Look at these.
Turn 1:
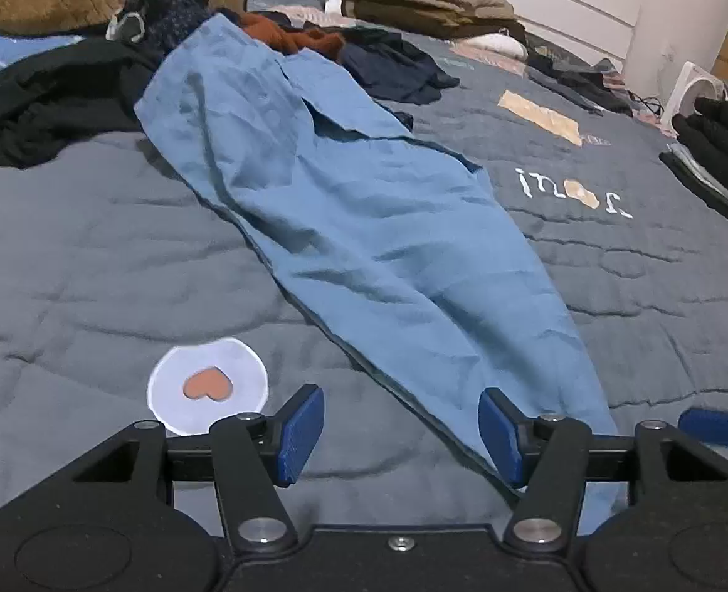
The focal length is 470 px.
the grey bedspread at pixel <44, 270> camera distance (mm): 268
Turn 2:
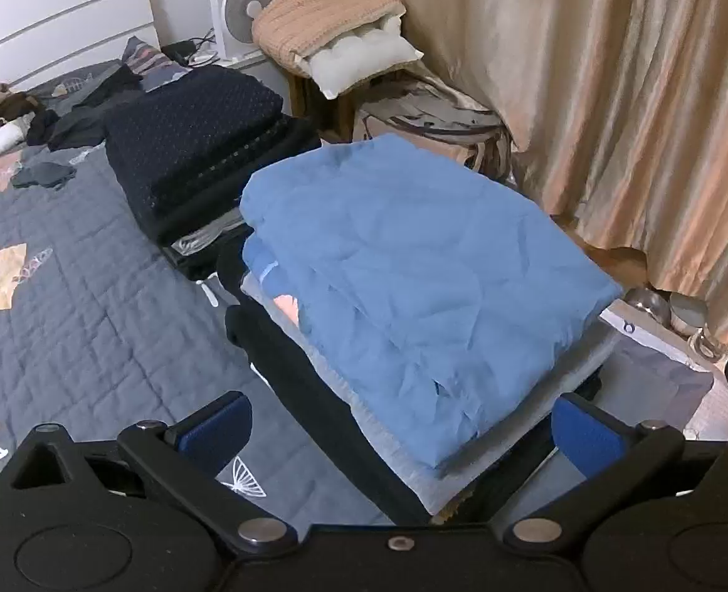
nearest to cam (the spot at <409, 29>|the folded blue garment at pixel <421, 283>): folded blue garment at pixel <421, 283>
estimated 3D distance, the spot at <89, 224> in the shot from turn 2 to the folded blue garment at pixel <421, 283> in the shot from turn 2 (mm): 722
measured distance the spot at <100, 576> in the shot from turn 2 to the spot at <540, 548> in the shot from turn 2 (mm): 59
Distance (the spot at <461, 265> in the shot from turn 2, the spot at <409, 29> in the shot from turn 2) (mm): 1299
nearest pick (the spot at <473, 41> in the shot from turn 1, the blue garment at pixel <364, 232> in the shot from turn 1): blue garment at pixel <364, 232> in the shot from turn 1
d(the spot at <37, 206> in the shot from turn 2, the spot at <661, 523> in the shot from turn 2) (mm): 1111
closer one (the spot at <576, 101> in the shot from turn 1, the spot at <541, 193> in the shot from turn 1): spot at <541, 193> in the shot from turn 1
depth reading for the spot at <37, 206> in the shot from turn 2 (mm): 829
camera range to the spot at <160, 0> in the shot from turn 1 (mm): 481
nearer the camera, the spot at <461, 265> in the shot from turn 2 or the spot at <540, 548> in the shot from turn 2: spot at <540, 548> in the shot from turn 2
